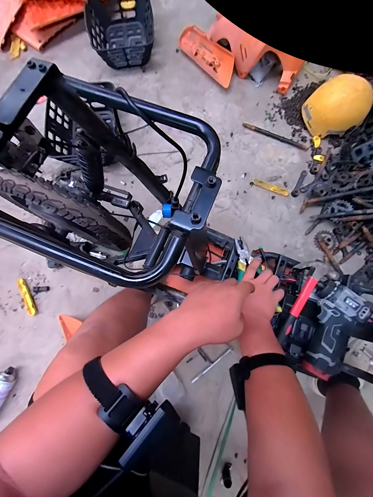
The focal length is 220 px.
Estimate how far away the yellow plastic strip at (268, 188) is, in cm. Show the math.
Opposite edges: (252, 180), (288, 194)
True size ≈ 16.1 cm
Size in the image = √((288 − 252)² + (194 − 180)²) = 39 px
Distance = focal length × true size / size in the image = 220 × 16.1 / 39 = 90.8 cm
